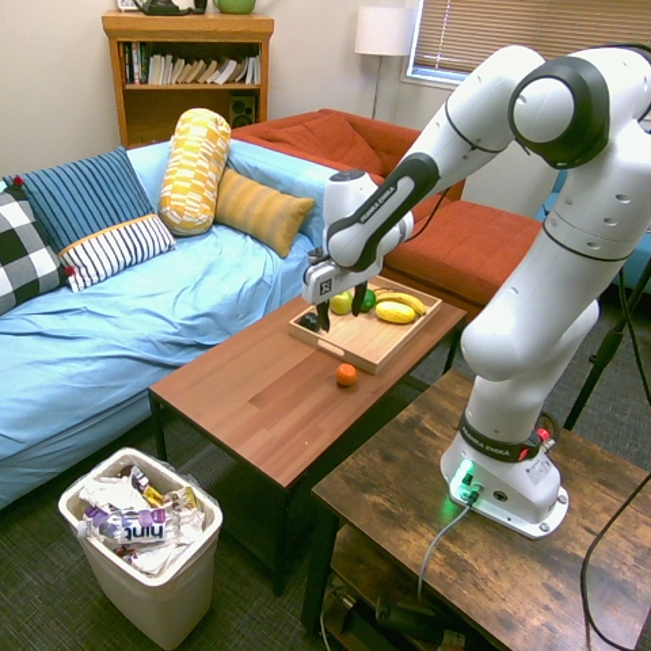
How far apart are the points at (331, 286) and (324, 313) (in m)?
0.07
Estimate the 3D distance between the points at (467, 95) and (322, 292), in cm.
46.9
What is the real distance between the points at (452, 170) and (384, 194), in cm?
10.4
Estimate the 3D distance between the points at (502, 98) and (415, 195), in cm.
17.1
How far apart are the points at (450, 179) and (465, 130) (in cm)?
7.7
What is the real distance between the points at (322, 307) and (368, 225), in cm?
29.3
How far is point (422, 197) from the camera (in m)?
0.82
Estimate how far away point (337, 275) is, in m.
1.11
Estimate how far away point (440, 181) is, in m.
0.80
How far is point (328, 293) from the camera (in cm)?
111.5
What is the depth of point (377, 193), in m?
0.85
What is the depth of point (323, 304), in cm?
113.3
